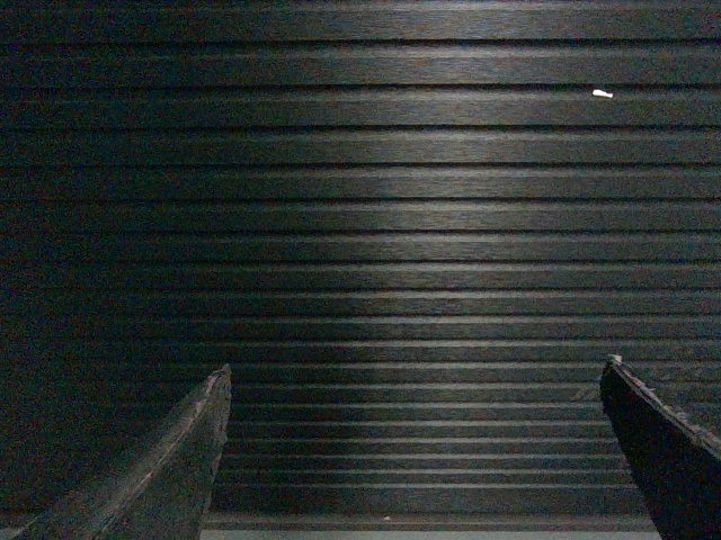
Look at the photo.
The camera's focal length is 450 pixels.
What is the distance that the fingertips are from the small white fleck at x=602, y=92?
Answer: about 232 millimetres
